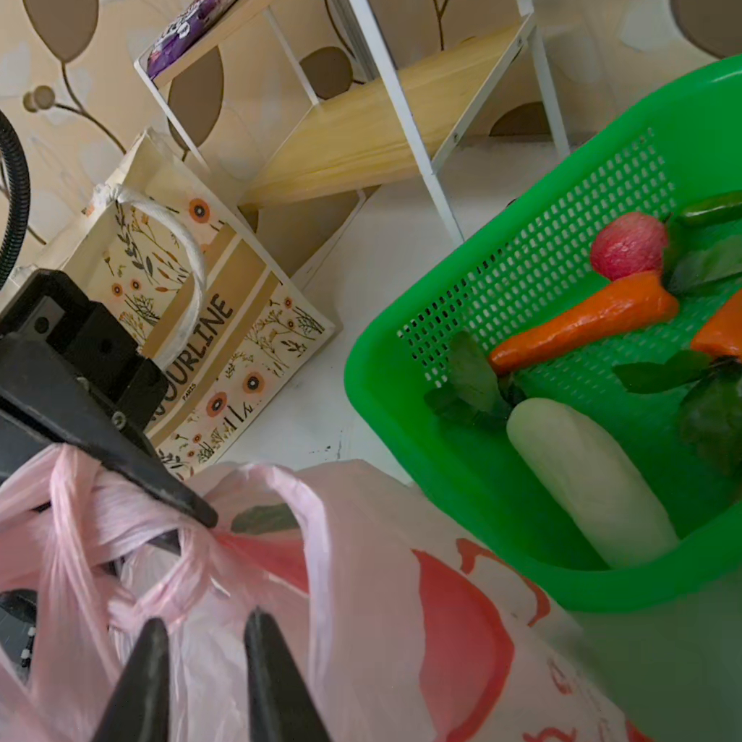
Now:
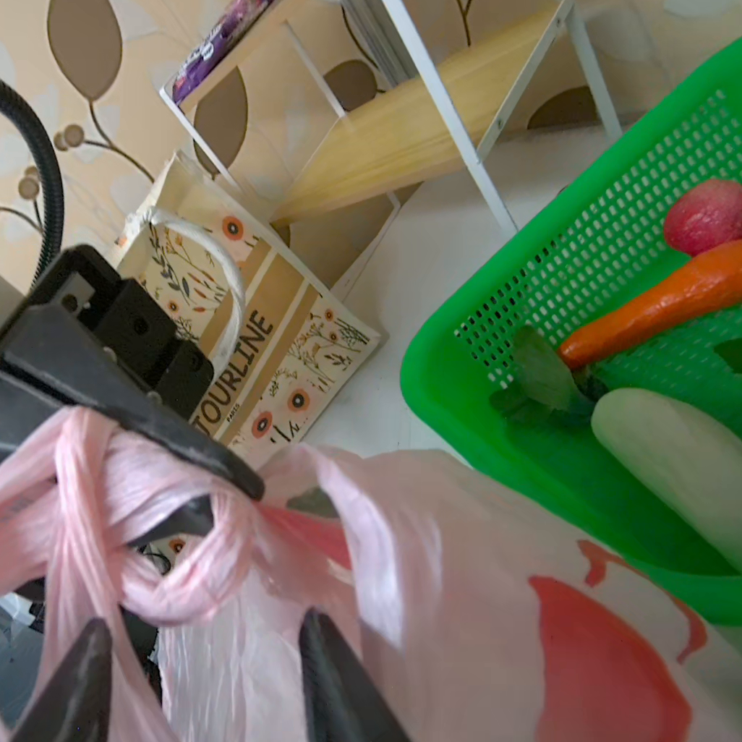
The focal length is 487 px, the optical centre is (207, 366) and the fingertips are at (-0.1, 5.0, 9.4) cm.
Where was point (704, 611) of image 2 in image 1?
[567, 599]
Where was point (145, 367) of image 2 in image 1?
[107, 381]
